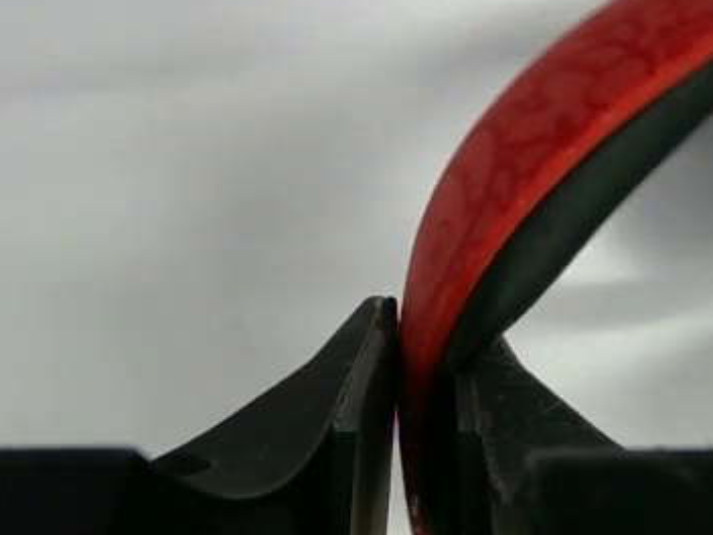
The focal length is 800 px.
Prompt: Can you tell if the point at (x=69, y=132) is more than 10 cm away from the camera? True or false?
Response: True.

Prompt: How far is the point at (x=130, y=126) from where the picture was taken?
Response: Depth: 22.3 cm.

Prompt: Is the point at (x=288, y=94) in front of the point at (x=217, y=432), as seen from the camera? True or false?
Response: False.

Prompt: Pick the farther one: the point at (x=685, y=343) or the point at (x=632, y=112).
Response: My answer is the point at (x=685, y=343).

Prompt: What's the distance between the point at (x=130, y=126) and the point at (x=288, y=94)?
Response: Somewhere around 4.4 cm.

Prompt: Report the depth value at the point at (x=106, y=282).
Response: Maybe 24.4 cm.

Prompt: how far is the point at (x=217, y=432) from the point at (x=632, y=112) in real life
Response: I'd say 6.1 cm.

